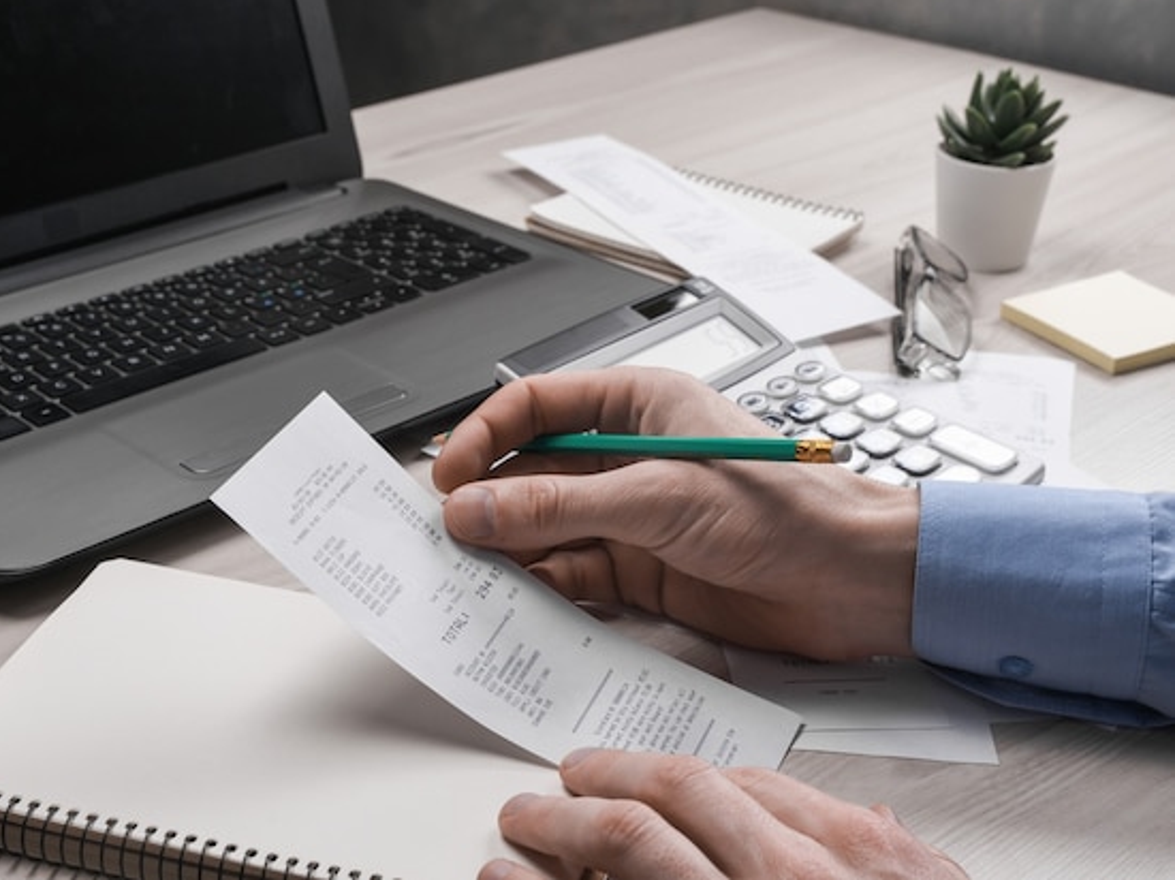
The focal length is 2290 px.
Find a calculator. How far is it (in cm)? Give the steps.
Position in the image: (778, 385)
Opposite edges: (539, 342), (1043, 475)
Size in the image = √((1043 − 539)² + (475 − 342)²) = 521 px
Real size ≈ 19.7 cm
Distance = focal length × real size / size in the image = 2290 × 19.7 / 521 = 86.6 cm
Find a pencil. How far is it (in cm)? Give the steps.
Position in the image: (697, 449)
Opposite edges: (526, 445), (847, 453)
Size in the image = √((847 − 526)² + (453 − 445)²) = 321 px
Real size ≈ 10.4 cm
Distance = focal length × real size / size in the image = 2290 × 10.4 / 321 = 74.2 cm
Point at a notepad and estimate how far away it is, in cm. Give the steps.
Position in the image: (723, 191)
Opposite edges: (526, 225), (859, 216)
Size in the image = √((859 − 526)² + (225 − 216)²) = 333 px
Real size ≈ 15.7 cm
Distance = focal length × real size / size in the image = 2290 × 15.7 / 333 = 108.0 cm
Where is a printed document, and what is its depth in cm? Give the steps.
Position in the image: (479, 609)
Opposite edges: (244, 468), (778, 763)
Size in the image = √((778 − 244)² + (763 − 468)²) = 610 px
Real size ≈ 19.2 cm
Distance = focal length × real size / size in the image = 2290 × 19.2 / 610 = 72.1 cm
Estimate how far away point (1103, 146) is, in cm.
118.7
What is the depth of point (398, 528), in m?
0.737
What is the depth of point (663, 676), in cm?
73.5
